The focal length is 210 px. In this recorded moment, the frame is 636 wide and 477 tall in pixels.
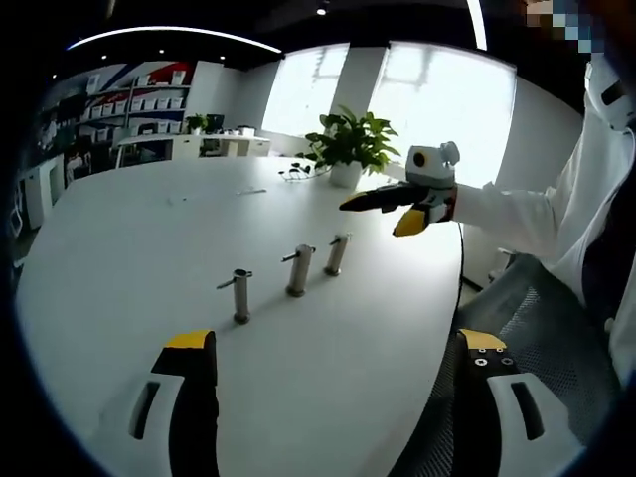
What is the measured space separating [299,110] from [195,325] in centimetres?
383.3

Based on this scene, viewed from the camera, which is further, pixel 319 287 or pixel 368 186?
pixel 368 186

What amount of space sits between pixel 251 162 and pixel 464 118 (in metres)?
2.285

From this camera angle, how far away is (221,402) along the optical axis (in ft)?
0.384

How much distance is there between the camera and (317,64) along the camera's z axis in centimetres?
267.9

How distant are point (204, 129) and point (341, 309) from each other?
373.2cm

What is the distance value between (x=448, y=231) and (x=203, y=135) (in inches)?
126.91

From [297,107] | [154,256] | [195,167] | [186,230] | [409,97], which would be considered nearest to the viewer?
[154,256]

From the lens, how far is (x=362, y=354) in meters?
0.204

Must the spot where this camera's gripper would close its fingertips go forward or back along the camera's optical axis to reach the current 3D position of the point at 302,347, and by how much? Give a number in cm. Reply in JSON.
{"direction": "forward", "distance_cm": 8.1}

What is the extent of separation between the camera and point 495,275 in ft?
4.245

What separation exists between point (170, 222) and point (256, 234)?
183 mm

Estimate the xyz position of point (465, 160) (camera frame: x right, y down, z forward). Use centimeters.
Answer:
(149.5, -91.4, 185.7)

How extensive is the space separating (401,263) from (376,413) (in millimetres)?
312

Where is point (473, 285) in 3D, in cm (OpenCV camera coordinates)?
(168.5, 50.6, 203.6)

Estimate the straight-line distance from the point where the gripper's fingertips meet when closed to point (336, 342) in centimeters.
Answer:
10.9

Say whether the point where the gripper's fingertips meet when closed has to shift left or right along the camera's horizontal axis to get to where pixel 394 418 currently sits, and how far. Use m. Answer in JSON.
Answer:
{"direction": "right", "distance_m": 0.055}

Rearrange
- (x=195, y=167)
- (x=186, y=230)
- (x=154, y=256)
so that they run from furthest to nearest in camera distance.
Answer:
(x=195, y=167), (x=186, y=230), (x=154, y=256)

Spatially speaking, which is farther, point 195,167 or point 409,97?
point 409,97

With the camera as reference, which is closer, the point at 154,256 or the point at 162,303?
the point at 162,303

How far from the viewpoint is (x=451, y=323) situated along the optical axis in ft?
0.930

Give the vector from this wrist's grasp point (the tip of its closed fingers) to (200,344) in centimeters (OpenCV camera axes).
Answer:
(-6.7, -0.9, -3.6)

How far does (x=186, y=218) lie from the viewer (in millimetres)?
347

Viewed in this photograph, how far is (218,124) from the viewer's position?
2.893 m

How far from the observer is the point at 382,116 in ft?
7.568

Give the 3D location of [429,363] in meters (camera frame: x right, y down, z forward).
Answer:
(0.120, 0.146, 0.205)

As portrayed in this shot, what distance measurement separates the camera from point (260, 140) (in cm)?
295.5
